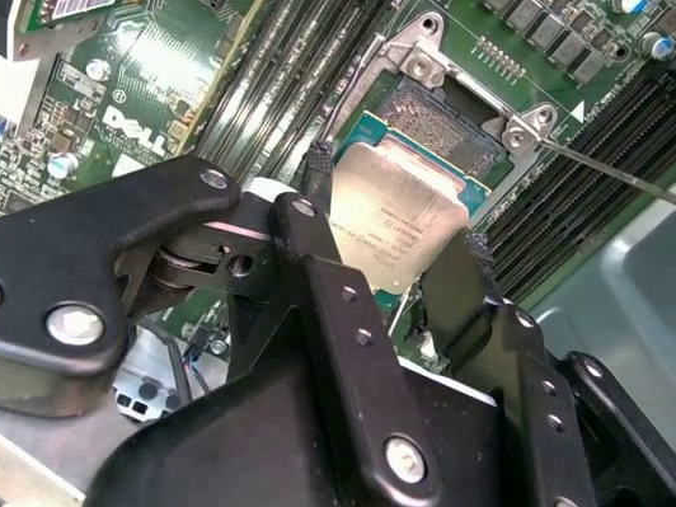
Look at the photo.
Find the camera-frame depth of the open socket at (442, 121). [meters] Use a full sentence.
The range from the camera to the open socket at (442, 121) is 0.190 meters.

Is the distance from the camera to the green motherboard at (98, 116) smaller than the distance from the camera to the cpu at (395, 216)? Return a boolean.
False

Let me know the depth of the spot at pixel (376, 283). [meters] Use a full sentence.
The spot at pixel (376, 283) lies at roughly 0.159 meters from the camera.

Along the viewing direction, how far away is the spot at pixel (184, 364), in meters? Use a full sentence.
The range from the camera to the spot at pixel (184, 364) is 0.243 meters.

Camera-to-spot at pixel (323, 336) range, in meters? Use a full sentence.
Looking through the camera, the spot at pixel (323, 336) is about 0.075 meters away.

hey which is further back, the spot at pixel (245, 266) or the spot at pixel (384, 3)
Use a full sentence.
Of the spot at pixel (245, 266) and the spot at pixel (384, 3), the one farther from the camera is the spot at pixel (384, 3).

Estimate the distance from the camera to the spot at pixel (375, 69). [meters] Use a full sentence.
The spot at pixel (375, 69) is at a depth of 0.183 meters.

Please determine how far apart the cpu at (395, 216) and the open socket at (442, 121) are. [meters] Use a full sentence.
distance from the cpu at (395, 216) to the open socket at (442, 121) is roughly 0.063 meters

